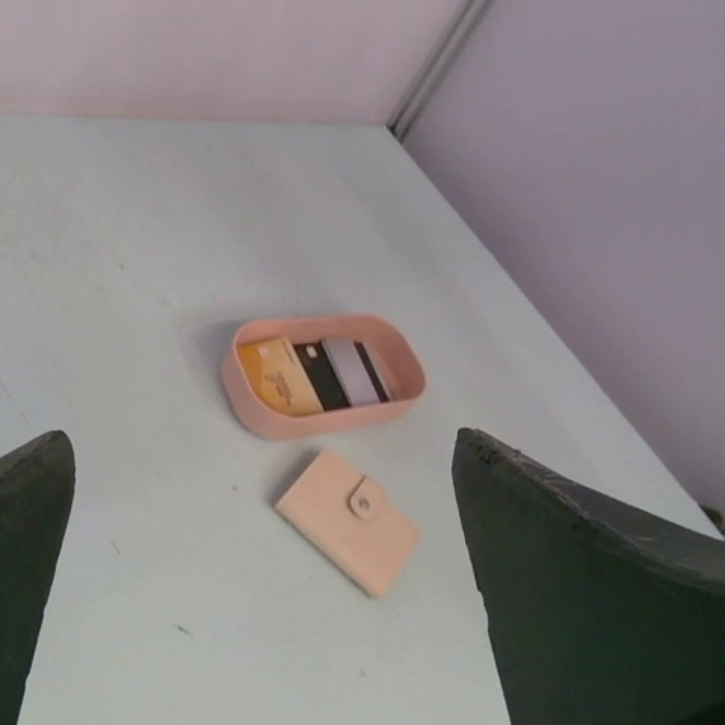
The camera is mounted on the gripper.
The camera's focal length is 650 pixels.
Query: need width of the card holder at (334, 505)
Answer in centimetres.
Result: Roughly 10.5 cm.
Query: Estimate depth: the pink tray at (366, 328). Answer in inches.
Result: The depth is 25.1 in.
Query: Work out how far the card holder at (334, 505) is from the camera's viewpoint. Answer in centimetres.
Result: It's about 51.0 cm away.
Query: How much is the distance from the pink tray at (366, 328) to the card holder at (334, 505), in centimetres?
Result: 19.9 cm or so.
